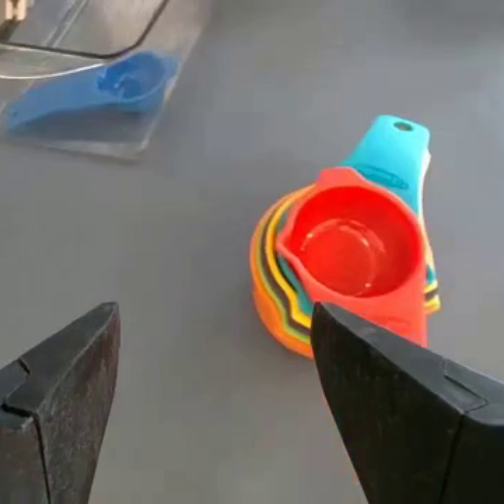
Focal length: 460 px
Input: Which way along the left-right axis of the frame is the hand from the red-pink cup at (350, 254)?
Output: Left
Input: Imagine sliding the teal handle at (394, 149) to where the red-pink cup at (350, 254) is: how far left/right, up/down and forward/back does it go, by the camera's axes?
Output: 0.027 meters to the left / 0.053 meters down / 0.014 meters back
